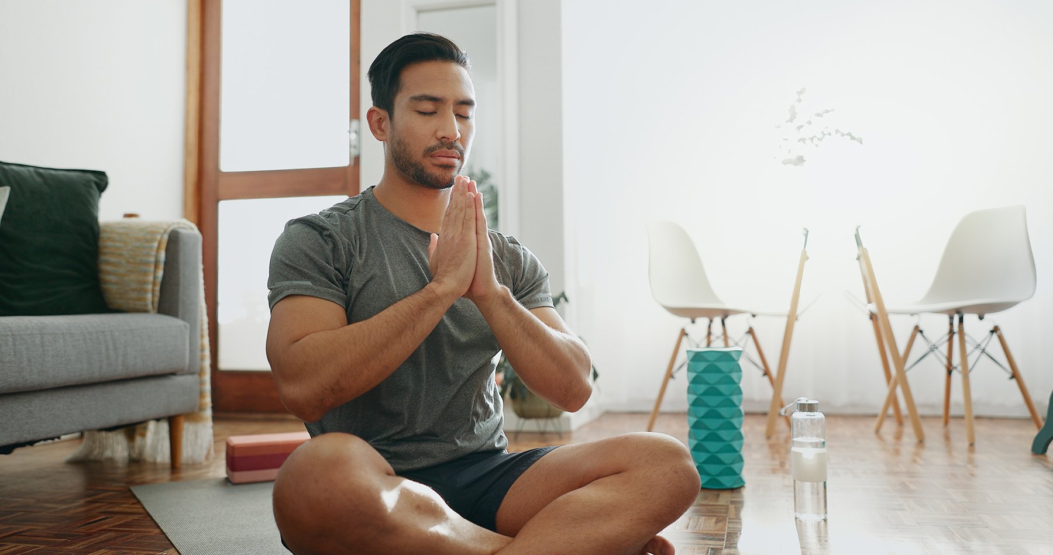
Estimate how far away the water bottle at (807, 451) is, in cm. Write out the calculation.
Opposite edges: (801, 397), (816, 520)
Actual size ≈ 31.7 cm
Size in the image = √((816 - 801)² + (520 - 397)²) = 124 px
Focal length ≈ 790 px
Distance from the camera = focal length · actual size / size in the image = 790 · 31.7 / 124 = 202.0 cm
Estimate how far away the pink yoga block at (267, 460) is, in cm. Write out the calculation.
Opposite edges: (226, 444), (309, 439)
Actual size ≈ 26.9 cm
Size in the image = √((309 - 226)² + (444 - 439)²) = 83 px
Distance from the camera = focal length · actual size / size in the image = 790 · 26.9 / 83 = 256.0 cm
